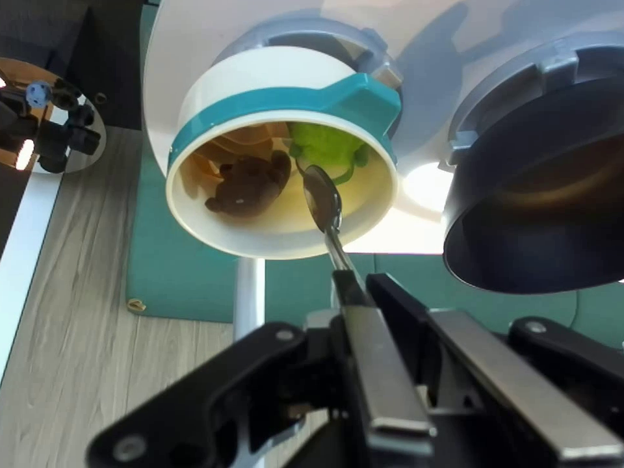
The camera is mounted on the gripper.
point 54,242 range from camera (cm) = 144.2
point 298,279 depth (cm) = 145.8
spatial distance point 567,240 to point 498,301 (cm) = 138.0
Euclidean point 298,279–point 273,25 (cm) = 122.4
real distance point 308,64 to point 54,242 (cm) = 146.2
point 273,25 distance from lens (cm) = 26.0
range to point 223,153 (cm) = 28.9
